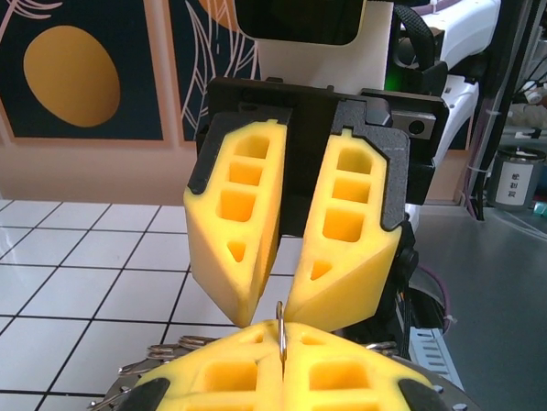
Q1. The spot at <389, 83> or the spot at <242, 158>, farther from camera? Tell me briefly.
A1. Farther: the spot at <389, 83>

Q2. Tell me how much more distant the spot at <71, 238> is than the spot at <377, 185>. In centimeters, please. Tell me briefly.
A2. 50.7 centimetres behind.

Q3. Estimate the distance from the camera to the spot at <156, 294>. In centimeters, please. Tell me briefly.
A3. Its depth is about 50.0 centimetres.

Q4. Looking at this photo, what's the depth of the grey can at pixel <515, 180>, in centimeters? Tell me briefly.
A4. It's roughly 67.1 centimetres from the lens.

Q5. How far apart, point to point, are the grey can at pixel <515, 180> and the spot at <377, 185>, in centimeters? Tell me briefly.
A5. About 70.5 centimetres.

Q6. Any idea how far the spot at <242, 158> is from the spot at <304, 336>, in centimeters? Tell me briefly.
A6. 5.8 centimetres or so.

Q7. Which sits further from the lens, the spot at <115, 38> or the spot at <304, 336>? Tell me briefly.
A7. It's the spot at <115, 38>.

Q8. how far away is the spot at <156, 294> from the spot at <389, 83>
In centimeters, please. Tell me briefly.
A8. About 40.9 centimetres apart.

